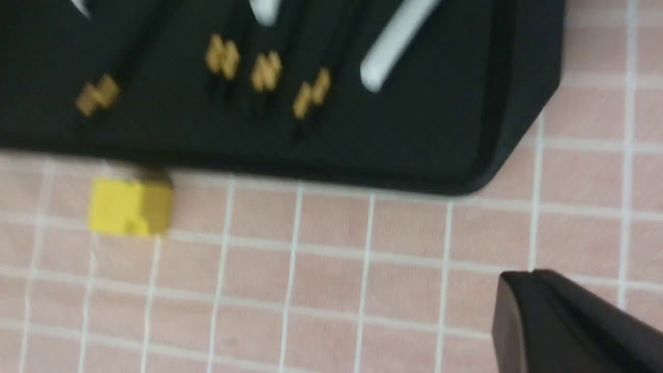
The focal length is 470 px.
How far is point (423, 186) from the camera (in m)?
0.287
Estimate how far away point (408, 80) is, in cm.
30.3
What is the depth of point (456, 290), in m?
0.287
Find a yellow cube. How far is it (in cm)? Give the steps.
Pixel: (130, 206)
Opposite edges: (129, 235), (131, 180)
Size in the image = sqrt((131 - 129)**2 + (235 - 180)**2) = 55 px
True size ~ 3.5 cm
Depth = focal length * true size / size in the image = 470 * 3.5 / 55 = 29.9 cm
